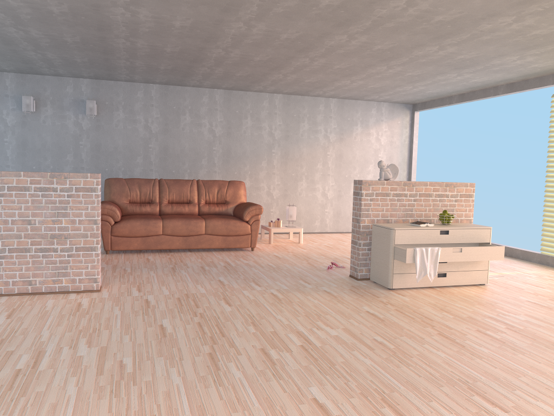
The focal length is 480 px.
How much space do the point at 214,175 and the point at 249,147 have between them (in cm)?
79

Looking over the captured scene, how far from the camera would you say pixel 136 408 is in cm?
225

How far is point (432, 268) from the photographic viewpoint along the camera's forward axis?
4.54 metres

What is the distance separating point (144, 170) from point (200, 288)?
12.7 ft

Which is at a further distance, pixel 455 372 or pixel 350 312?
pixel 350 312

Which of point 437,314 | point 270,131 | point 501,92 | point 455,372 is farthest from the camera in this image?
point 270,131

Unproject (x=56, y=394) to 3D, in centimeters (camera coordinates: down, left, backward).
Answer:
(92, 109, -237)

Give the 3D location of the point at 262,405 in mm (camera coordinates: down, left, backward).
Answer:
(952, 69, -2315)

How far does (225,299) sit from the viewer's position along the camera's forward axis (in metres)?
4.19

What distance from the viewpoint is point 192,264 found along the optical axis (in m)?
5.65

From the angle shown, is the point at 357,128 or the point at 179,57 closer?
the point at 179,57

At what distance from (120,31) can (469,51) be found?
3667mm

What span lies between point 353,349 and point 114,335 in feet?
5.20

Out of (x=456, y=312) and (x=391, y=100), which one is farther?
(x=391, y=100)

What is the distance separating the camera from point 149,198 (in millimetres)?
6897

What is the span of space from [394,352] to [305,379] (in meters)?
0.73

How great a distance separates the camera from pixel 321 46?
16.9 ft

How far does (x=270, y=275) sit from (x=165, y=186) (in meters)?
2.60

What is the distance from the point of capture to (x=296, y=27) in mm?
4506

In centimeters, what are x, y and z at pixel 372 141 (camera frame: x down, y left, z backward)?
(-125, -180, -902)

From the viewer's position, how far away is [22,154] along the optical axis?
24.0 ft

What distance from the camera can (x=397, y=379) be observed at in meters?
2.65

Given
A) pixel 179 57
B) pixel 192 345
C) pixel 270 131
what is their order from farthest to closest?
pixel 270 131
pixel 179 57
pixel 192 345
